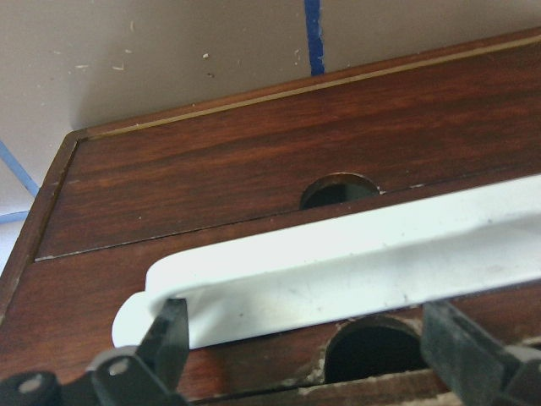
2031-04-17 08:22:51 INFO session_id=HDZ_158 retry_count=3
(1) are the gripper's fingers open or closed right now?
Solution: the gripper's fingers are open, with a wide gap between them.
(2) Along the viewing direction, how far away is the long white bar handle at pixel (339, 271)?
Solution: about 14.1 centimetres
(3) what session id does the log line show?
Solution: HDZ_158
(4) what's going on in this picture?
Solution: a black gripper is close to a dark reddish-brown wooden piece with round holes and a long white bar across it, with blue tape on the surface behind.
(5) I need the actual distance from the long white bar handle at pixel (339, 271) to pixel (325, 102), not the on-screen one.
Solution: about 13.9 centimetres
